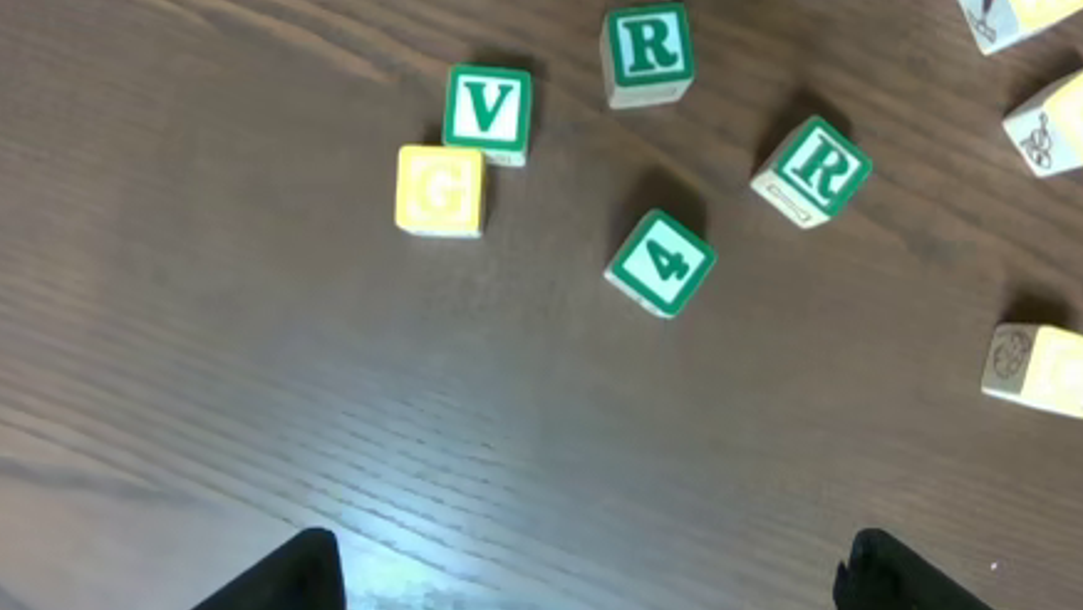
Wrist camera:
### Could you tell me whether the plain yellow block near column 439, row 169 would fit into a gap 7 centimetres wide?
Yep

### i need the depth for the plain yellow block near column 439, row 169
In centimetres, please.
29.3 centimetres

